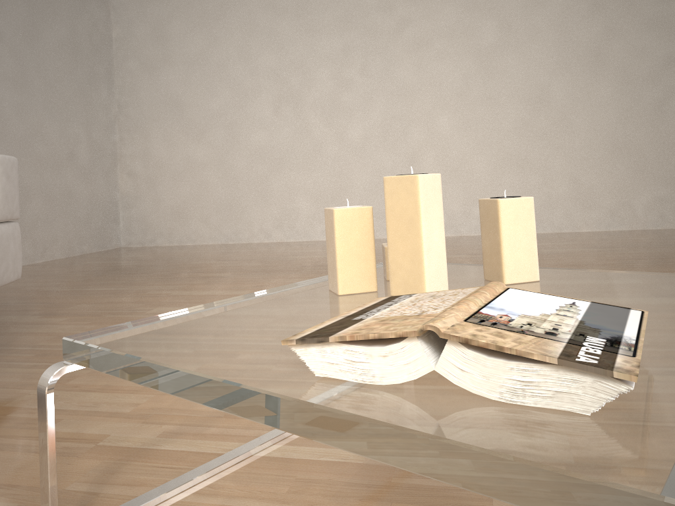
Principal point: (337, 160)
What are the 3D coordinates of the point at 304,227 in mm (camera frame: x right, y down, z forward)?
(-265, 545, 4695)

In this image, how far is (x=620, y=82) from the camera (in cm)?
411

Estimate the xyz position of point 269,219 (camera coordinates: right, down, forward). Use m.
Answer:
(-0.56, 0.49, 4.78)

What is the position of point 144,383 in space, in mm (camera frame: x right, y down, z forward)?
(-204, 236, 612)

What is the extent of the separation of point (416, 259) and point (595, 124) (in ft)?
12.3

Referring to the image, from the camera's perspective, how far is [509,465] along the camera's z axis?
35cm

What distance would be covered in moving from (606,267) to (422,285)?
2.03m

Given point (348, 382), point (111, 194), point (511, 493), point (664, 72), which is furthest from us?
point (111, 194)

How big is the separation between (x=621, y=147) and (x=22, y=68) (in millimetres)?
4333

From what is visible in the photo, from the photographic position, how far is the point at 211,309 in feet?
2.80

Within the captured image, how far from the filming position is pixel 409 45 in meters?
4.52

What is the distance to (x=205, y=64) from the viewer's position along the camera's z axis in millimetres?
4973

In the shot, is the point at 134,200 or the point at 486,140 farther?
the point at 134,200

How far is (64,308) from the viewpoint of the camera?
231 centimetres

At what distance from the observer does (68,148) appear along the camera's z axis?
4579 mm

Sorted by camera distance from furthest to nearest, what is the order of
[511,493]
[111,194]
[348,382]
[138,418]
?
[111,194] → [138,418] → [348,382] → [511,493]

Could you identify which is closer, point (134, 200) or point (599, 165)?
point (599, 165)

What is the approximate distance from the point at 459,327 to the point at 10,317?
7.27 ft

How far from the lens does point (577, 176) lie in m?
4.17

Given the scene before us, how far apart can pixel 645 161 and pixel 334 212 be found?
3821 mm

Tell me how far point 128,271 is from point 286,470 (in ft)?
9.15

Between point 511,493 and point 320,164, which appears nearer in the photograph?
point 511,493

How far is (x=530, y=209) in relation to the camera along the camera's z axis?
3.06ft
